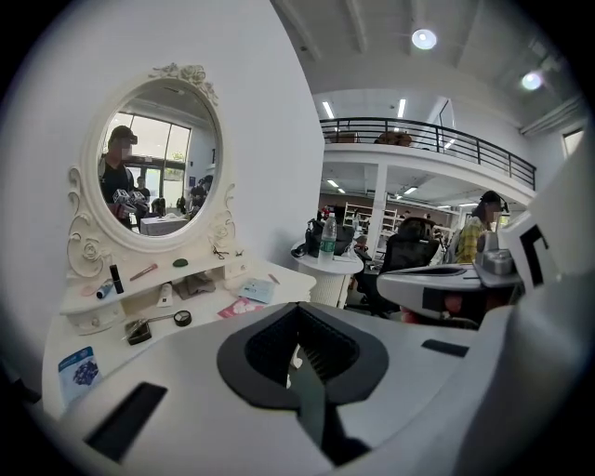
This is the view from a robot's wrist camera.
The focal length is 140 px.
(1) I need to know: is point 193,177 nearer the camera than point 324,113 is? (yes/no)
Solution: yes
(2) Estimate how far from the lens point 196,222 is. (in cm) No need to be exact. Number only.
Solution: 49
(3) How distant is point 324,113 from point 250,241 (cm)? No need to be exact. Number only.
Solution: 557
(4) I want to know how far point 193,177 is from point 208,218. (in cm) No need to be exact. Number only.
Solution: 18
